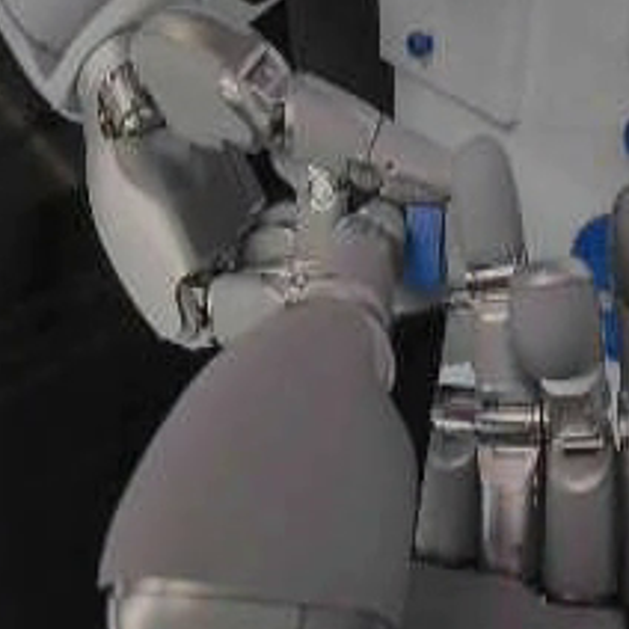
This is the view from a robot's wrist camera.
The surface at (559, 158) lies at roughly 7 in from the camera.
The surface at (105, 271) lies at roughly 48 in from the camera.
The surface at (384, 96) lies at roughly 13 in from the camera.
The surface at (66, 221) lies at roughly 50 in from the camera.
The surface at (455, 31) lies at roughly 8 in from the camera.
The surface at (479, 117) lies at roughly 9 in from the camera.
